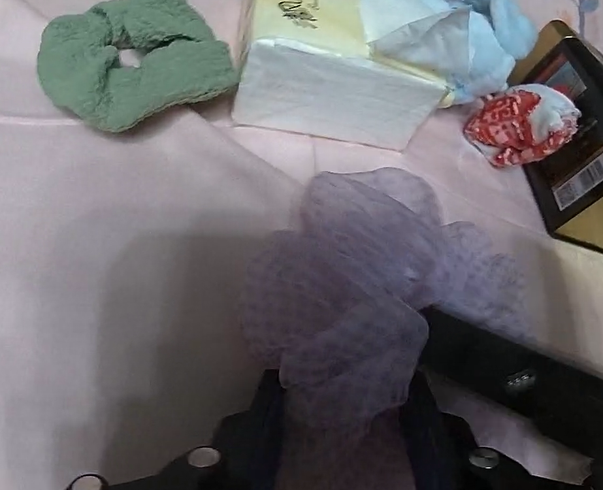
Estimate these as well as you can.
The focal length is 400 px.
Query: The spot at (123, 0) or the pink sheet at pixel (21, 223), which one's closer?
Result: The closer one is the pink sheet at pixel (21, 223).
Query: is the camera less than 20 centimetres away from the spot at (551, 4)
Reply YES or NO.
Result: NO.
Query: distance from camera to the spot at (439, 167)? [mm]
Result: Roughly 206 millimetres.
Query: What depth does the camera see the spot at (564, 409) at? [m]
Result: The depth is 0.057 metres.
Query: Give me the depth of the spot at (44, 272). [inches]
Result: Approximately 4.4 inches.
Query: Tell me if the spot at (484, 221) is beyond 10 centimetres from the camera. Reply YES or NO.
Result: YES.
